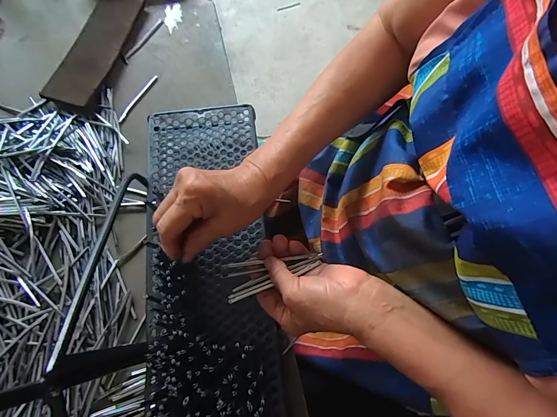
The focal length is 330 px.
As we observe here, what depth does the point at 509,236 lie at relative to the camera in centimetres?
16.9

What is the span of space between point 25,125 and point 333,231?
19.89 inches

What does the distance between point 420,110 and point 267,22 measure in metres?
1.267

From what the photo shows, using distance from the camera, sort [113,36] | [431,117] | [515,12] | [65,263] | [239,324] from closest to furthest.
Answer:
[515,12], [431,117], [239,324], [65,263], [113,36]

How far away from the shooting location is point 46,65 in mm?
563

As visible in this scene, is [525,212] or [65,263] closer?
[525,212]

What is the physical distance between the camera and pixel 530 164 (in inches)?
6.44

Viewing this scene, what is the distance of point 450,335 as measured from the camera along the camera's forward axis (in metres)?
0.273

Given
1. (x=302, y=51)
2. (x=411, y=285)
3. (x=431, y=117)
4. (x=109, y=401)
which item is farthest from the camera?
(x=302, y=51)

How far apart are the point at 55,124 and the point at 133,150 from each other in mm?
126

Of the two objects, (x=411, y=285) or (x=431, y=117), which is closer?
(x=431, y=117)

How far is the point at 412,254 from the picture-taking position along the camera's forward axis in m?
0.291

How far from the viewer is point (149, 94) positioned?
0.549 metres

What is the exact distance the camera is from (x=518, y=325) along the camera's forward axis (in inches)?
7.76

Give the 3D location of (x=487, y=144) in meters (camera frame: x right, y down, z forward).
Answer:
(0.115, -0.035, 0.179)

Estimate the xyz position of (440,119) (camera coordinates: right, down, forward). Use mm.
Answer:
(113, -62, 228)

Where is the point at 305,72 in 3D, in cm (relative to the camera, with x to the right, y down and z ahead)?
(10.2, -51.2, 122.7)

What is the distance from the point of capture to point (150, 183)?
41.9 centimetres

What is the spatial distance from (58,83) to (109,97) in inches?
3.08

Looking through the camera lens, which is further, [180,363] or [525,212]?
[180,363]

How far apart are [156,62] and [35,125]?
21.9cm

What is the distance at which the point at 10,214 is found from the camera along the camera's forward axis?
451 millimetres
